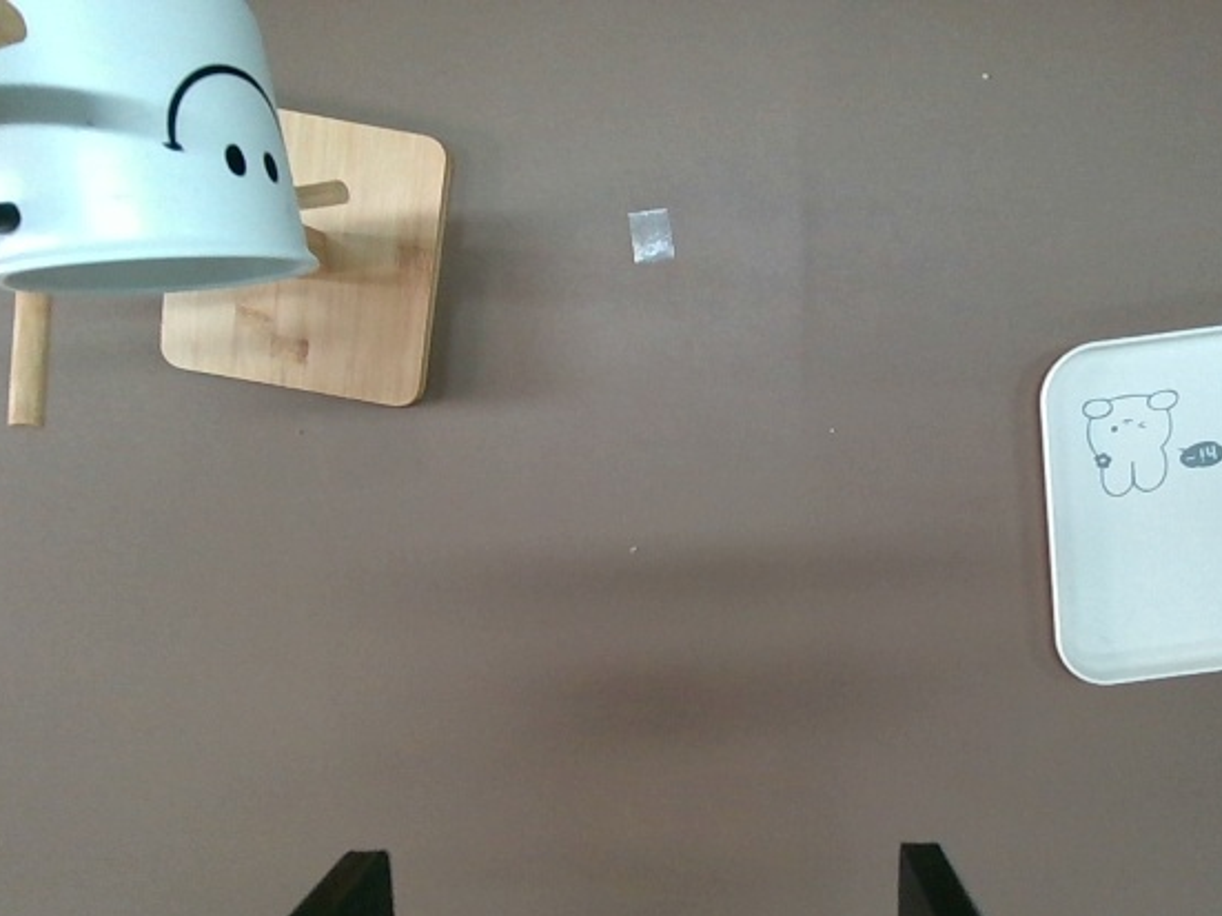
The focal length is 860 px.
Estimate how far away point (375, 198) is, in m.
0.507
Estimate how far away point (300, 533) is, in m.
0.552
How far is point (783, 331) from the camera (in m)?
0.527
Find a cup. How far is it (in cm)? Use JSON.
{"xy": [138, 167], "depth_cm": 24.5}
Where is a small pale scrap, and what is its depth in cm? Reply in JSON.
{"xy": [650, 233], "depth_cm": 51.8}
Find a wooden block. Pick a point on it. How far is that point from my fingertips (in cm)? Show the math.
Where the fingertips would meet: at (651, 867), depth ≈ 16.4 cm
Wooden block: at (347, 331), depth ≈ 52.1 cm
Ahead = object depth - fingertip depth = 52.1 - 16.4 = 35.7 cm
Right of the fingertips ≈ -20.8 cm
Down from the fingertips ≈ -19.1 cm
Distance = √(ahead² + right² + down²) = √(35.7² + (-20.8)² + (-19.1)²) = 45.5 cm
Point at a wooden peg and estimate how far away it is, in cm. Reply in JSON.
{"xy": [29, 304], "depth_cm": 29.7}
